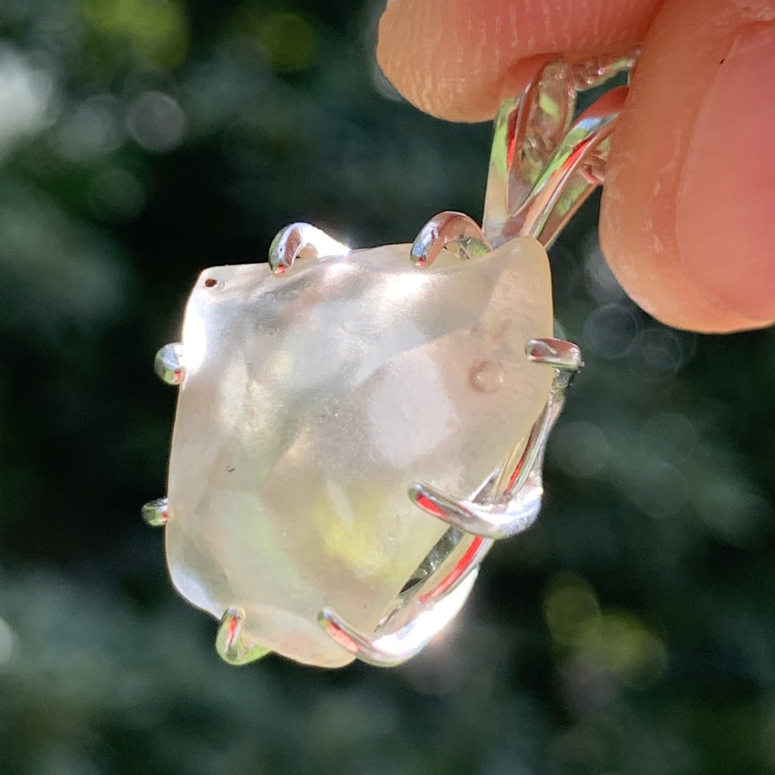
How long is the pendant at (375, 407) at its longest point? Reply in plain English.
The maximum extent of the pendant at (375, 407) is roughly 31 mm.

how long the silver bail at (550, 149) is? Reply in plain English.
The true length of the silver bail at (550, 149), not its pixel size, is 10 mm.

Not the length, the width: how wide is the pendant at (375, 407)? Reply in plain English.
The span of the pendant at (375, 407) from edge to edge is 18 mm.

Tell me the width of the silver bail at (550, 149) in the real world. Reply in plain English.
The span of the silver bail at (550, 149) from edge to edge is 6 mm.

Report the depth value at the silver bail at (550, 149). Reply in plain English.
The camera is separated from the silver bail at (550, 149) by 61 mm.

